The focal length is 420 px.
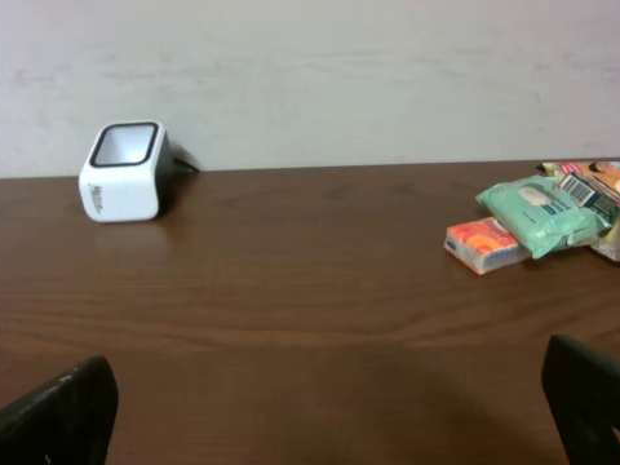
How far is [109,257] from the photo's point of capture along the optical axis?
44.3cm

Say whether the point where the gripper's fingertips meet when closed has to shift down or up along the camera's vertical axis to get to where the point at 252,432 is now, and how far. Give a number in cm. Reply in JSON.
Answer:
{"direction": "down", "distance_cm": 9.2}

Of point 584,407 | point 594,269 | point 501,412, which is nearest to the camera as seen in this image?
point 584,407

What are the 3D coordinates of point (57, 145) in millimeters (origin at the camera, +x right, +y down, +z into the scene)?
(-371, -128, 617)

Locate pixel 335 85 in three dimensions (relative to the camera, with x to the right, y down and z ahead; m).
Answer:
(0.034, -0.197, 0.560)

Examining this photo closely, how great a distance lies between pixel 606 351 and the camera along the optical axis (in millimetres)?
301

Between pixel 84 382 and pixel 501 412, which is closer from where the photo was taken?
pixel 84 382

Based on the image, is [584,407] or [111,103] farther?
[111,103]

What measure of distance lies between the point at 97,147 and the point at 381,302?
1.283ft

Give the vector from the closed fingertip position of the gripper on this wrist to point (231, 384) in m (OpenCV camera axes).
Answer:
(-0.057, 0.073, 0.203)

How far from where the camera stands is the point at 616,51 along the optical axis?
534mm

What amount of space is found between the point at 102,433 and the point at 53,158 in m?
0.657

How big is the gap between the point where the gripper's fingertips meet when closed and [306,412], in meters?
0.199

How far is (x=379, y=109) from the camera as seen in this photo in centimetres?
57.5

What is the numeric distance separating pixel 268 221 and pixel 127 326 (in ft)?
0.645

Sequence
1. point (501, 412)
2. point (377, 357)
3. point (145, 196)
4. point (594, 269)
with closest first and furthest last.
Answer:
point (501, 412) < point (377, 357) < point (594, 269) < point (145, 196)

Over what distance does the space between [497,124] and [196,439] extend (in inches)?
21.44

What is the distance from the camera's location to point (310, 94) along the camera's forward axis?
566 mm

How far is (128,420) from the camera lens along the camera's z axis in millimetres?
278

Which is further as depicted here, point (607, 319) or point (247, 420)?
point (607, 319)

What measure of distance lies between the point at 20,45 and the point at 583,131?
0.778m

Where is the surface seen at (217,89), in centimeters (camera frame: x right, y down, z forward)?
(-12.4, -19.3, 56.6)

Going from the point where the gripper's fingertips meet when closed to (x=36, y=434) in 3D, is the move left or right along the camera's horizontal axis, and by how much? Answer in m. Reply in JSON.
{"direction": "left", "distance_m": 0.046}

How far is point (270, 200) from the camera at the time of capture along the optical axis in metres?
0.535

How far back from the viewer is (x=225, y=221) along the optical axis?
49.8 cm

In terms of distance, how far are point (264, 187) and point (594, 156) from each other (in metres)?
0.490

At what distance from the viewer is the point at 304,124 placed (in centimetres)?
58.8
